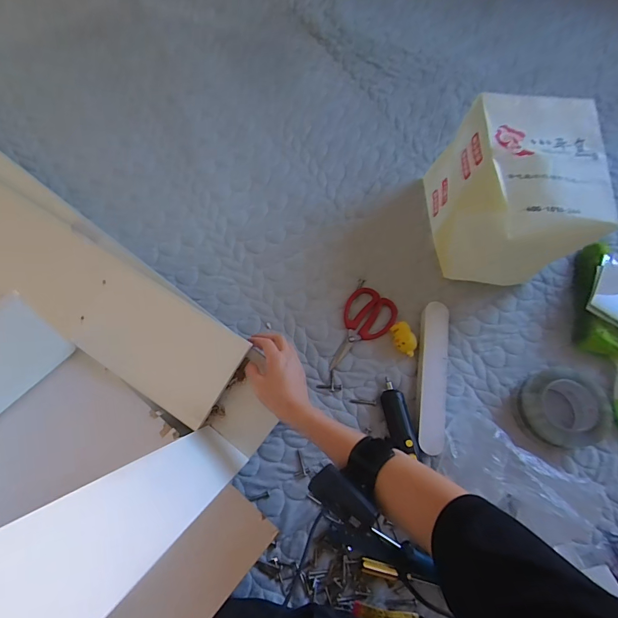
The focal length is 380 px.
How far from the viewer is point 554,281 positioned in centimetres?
73.1

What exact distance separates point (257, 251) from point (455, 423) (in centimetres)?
43.4

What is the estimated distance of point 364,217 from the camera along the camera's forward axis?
0.757 metres

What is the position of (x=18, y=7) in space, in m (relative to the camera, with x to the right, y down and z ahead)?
(-0.618, -0.632, 0.803)

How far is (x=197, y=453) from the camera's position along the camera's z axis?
1.367 ft

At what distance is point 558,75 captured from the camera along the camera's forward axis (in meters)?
0.965

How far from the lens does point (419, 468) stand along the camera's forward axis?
0.366m

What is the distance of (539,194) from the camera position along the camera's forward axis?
590 mm

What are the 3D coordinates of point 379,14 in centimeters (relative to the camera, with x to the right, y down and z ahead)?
(15.4, -68.1, 99.1)

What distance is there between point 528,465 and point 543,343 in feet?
0.828

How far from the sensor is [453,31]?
0.990 m

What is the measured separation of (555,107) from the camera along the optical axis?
0.656 m

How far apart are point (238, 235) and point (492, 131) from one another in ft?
1.385

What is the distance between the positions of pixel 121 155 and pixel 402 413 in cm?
70.7

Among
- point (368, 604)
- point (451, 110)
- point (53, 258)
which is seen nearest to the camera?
point (368, 604)

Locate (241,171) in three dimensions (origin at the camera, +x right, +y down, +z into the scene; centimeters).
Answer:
(-13.7, -26.4, 75.6)

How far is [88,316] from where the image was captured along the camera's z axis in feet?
1.745

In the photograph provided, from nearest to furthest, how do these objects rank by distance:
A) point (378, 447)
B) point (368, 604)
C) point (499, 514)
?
1. point (499, 514)
2. point (378, 447)
3. point (368, 604)

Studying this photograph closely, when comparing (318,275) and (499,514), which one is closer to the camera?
(499,514)

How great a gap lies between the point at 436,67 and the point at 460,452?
2.777ft

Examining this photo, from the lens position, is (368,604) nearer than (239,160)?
Yes

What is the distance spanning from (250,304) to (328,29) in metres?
0.720

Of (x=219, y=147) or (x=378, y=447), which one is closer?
(x=378, y=447)
